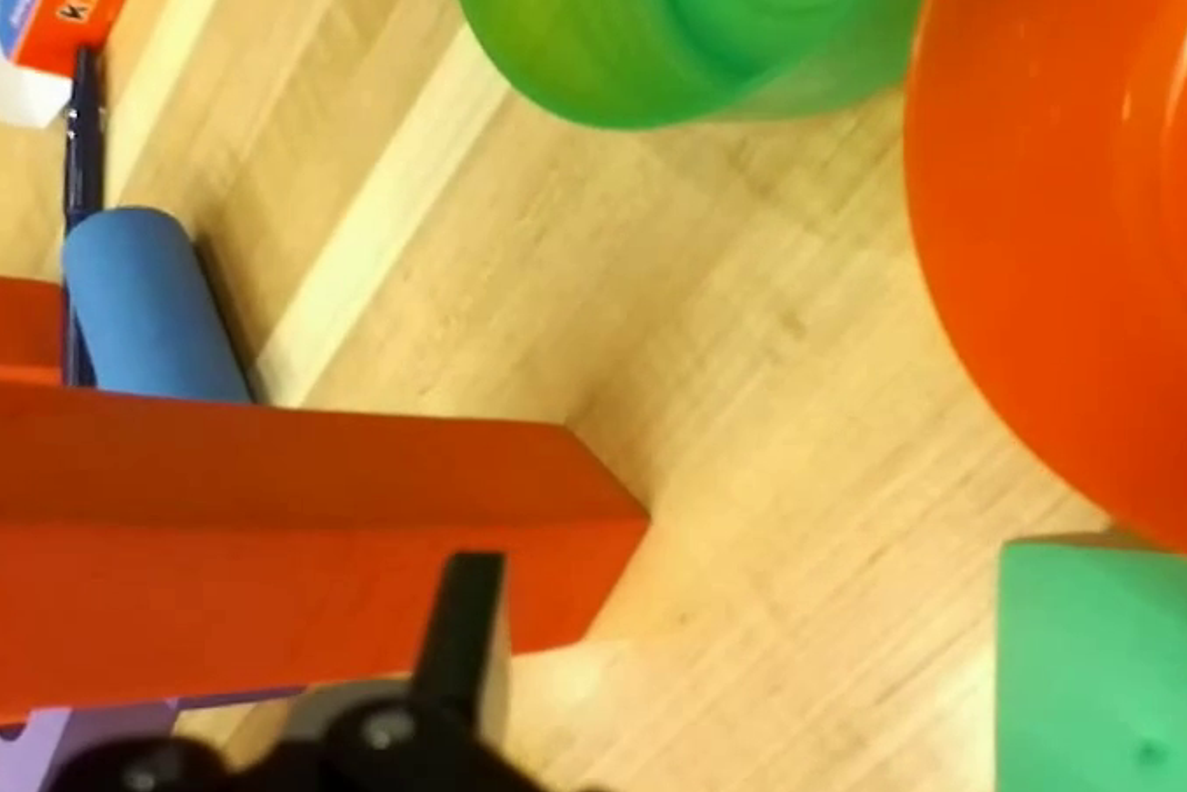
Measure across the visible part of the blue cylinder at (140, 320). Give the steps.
True size ≈ 3.7 cm
Edges: (84, 343), (210, 293)
Size in the image = √((210 − 84)² + (343 − 293)²) = 136 px
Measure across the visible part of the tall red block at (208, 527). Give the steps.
True size ≈ 4.8 cm
Edges: (208, 403), (208, 693)
Size in the image = 693 − 403 = 290 px
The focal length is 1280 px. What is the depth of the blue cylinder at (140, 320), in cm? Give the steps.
Depth = focal length × true size / size in the image = 1280 × 3.7 / 136 = 34.8 cm
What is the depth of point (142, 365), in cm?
35.3
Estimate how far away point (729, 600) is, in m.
0.258
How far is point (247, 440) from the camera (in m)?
0.216
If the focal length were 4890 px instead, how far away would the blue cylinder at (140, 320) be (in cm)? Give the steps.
Depth = focal length × true size / size in the image = 4890 × 3.7 / 136 = 133.0 cm
